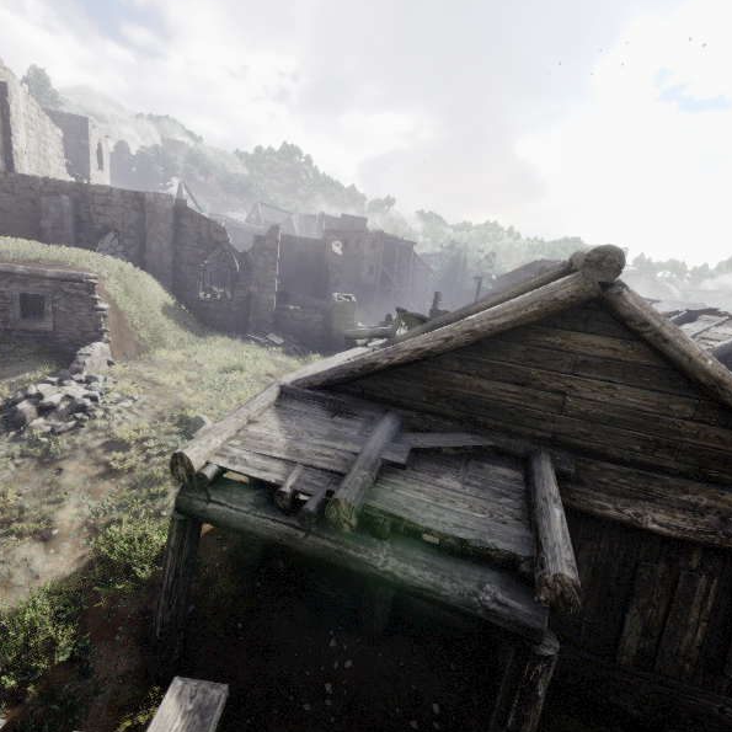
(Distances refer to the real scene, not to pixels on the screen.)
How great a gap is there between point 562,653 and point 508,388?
414 centimetres

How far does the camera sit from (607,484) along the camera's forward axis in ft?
18.2

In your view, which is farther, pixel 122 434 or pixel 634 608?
pixel 122 434

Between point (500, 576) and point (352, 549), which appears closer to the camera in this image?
point (500, 576)

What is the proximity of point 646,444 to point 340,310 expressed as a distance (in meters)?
19.1

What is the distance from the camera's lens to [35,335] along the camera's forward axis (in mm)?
13191

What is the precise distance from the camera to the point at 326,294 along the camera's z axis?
31.5m

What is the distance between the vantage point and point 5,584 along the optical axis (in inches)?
263

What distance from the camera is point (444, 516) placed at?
4.51 m

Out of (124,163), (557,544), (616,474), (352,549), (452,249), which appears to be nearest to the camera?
(557,544)

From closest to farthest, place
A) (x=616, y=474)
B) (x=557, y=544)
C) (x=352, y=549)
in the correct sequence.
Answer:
(x=557, y=544)
(x=352, y=549)
(x=616, y=474)

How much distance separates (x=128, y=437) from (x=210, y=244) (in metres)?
14.0

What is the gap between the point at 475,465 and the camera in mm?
5551

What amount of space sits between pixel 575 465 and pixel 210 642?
632 centimetres

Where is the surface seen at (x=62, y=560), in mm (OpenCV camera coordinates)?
(-5647, 3610, 7245)

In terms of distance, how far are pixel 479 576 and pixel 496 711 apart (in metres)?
1.54

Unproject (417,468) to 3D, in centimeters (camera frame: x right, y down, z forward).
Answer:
(70, 140, 537)

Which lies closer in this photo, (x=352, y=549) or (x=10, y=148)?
(x=352, y=549)

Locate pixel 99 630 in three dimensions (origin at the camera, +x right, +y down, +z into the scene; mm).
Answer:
(-4256, 4215, 6206)

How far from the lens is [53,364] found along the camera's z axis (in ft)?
41.2

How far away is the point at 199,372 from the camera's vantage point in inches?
594

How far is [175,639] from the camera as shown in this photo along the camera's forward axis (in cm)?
559

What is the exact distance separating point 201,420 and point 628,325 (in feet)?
34.1
